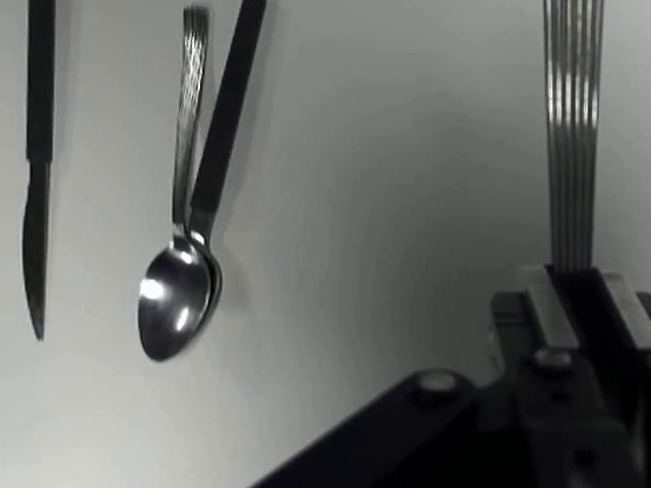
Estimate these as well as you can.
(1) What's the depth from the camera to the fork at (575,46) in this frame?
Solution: roughly 16cm
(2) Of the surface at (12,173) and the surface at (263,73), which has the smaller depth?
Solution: the surface at (263,73)
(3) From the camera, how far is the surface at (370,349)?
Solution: roughly 40cm
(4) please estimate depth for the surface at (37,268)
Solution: roughly 49cm
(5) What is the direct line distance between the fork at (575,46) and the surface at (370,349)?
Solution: roughly 26cm
